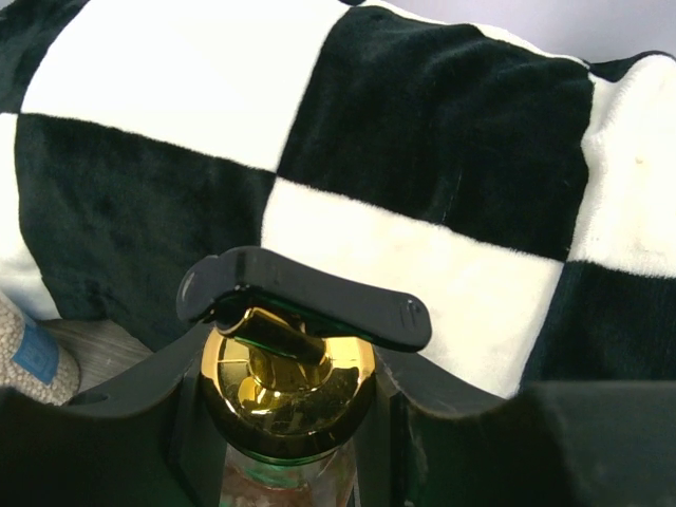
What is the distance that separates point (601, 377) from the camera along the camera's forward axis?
0.685 feet

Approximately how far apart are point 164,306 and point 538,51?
28.2 centimetres

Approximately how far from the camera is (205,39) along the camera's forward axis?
24.2 centimetres

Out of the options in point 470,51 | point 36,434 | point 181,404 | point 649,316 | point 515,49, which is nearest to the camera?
point 36,434

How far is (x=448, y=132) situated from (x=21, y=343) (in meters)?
0.269

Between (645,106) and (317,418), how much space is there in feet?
0.808

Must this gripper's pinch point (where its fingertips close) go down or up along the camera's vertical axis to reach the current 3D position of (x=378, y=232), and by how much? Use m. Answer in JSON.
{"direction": "up", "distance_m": 0.029}

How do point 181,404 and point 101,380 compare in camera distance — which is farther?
point 101,380

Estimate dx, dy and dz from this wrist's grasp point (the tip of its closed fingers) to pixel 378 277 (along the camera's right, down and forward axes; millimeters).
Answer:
(35, -9, 70)

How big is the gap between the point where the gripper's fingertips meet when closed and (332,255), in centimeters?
7.5

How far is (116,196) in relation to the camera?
0.760 ft

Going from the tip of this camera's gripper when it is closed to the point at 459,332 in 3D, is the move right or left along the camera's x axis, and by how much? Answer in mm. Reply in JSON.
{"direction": "right", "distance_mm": 73}

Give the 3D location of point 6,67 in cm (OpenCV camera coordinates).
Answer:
(-19.1, -10.8, 24.7)

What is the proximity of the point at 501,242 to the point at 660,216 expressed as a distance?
0.065 meters

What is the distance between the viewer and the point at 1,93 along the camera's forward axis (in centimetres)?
24.3

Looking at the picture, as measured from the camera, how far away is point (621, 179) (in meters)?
0.214

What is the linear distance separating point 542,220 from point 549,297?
35 millimetres

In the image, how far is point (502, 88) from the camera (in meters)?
0.244

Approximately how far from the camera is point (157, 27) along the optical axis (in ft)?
0.812

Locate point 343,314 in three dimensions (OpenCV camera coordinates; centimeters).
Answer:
(0.1, 0.9, 7.0)

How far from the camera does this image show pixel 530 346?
0.216 metres

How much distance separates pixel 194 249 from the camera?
0.234m

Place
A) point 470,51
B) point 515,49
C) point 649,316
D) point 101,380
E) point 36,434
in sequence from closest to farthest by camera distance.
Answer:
point 36,434 → point 649,316 → point 470,51 → point 515,49 → point 101,380

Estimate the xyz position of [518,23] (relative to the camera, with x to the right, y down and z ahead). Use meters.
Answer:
(0.145, -0.186, 0.385)

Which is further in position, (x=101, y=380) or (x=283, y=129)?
(x=101, y=380)

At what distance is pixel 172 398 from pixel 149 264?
189 millimetres

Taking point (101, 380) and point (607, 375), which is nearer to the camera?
point (607, 375)
